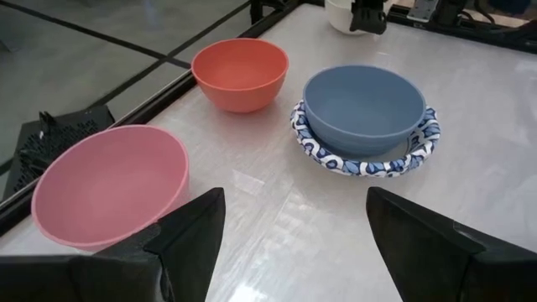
[request] How far in front of the end effector tip, along its axis, is the pink bowl @ (x=112, y=184)?
[reply] The pink bowl @ (x=112, y=184): 199 mm.
[request] Compute the distance from the fingertips to the blue bowl @ (x=364, y=103).
[reply] The gap is 348 mm.
[request] Would the gripper still be short of the red bowl @ (x=239, y=66) after advancing 800 mm in the direction it points?
[reply] no
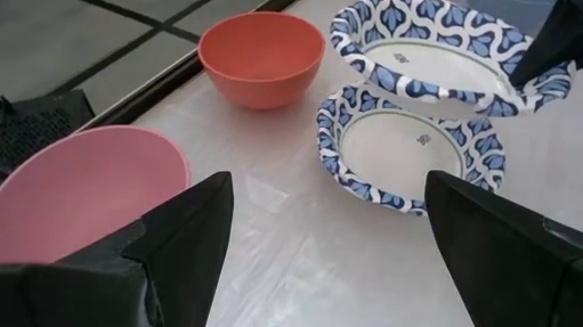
[request] How far in front of the end effector tip, along its axis, is the red bowl @ (x=262, y=47)?
[reply] The red bowl @ (x=262, y=47): 417 mm.
[request] Compute the distance from the fingertips to the pink bowl @ (x=98, y=179).
[reply] The gap is 302 mm.
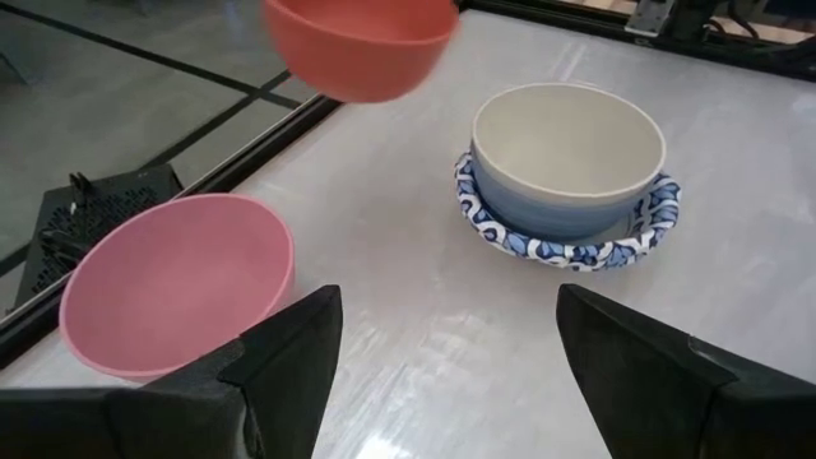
[request] How far in front of the end effector tip, along its axis, is the blue bowl @ (x=655, y=211)?
[reply] The blue bowl @ (x=655, y=211): 222 mm.
[request] Compute the distance from the fingertips to the pink bowl @ (x=185, y=276).
[reply] The gap is 297 mm.
